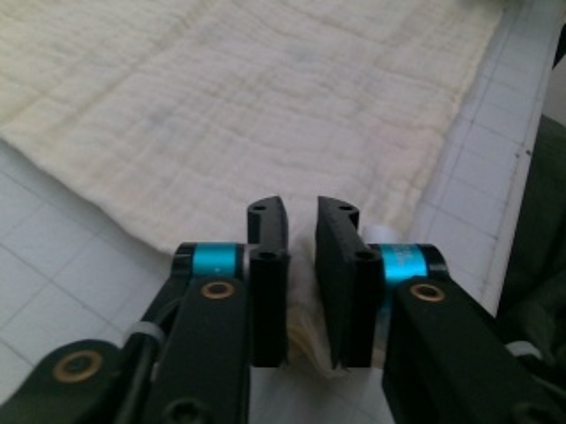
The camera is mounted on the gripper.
Is the gap between the camera and the surface at x=73, y=221 smaller than 290 mm?
[A] Yes
[B] No
Answer: [A]
What's the as-the-crow-flies distance from the surface at x=23, y=331 to the surface at x=527, y=265?
[A] 291 mm
[B] 1363 mm
[C] 629 mm
Answer: [A]
Is the surface at x=23, y=331 or the surface at x=177, y=177 the nearer one?
[A] the surface at x=177, y=177
[B] the surface at x=23, y=331
Answer: [B]
What's the depth to the surface at x=96, y=60?
[A] 49 mm
[B] 175 mm
[C] 92 mm
Answer: [B]
Camera distance of the surface at x=517, y=94?
[A] 105 mm
[B] 204 mm
Answer: [B]
I'd like the distance from the camera to the surface at x=527, y=265.
[A] 269 mm
[B] 590 mm
Answer: [A]
